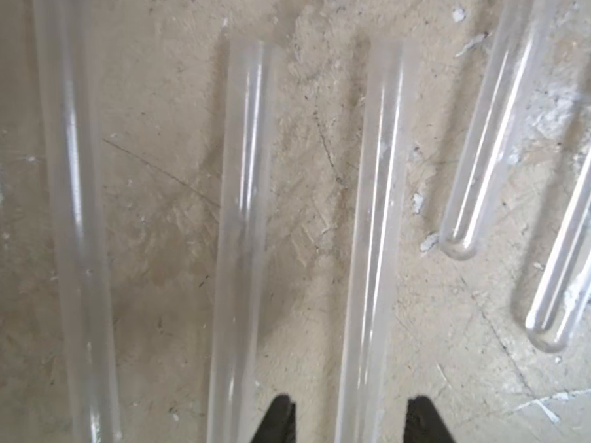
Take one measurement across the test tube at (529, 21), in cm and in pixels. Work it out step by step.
Physical span ≈ 1.6 cm
Edges: (500, 14), (550, 27)
Span in the image = sqrt((550 - 500)^2 + (27 - 14)^2) = 52 px
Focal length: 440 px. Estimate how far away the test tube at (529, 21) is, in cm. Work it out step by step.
Distance from the camera = focal length * physical span / span in the image = 440 * 1.6 / 52 = 13.5 cm
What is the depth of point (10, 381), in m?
0.157
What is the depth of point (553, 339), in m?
0.148
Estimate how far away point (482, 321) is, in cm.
14.8
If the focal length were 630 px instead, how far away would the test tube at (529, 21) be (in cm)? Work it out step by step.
Distance from the camera = focal length * physical span / span in the image = 630 * 1.6 / 52 = 19.4 cm
